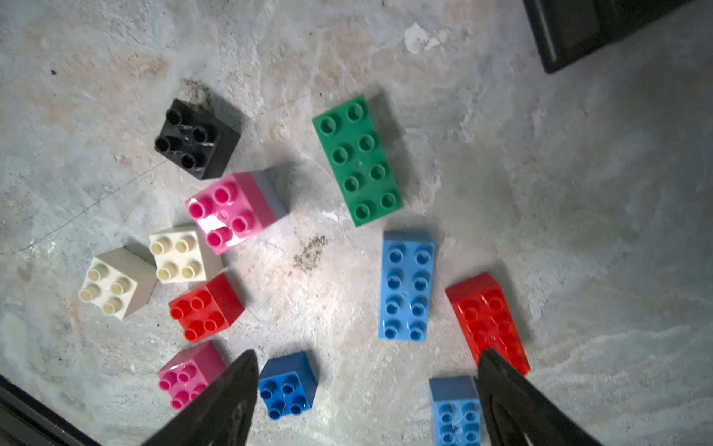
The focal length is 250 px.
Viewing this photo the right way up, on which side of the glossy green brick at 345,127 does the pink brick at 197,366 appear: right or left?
left
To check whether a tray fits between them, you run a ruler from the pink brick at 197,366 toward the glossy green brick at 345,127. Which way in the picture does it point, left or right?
right
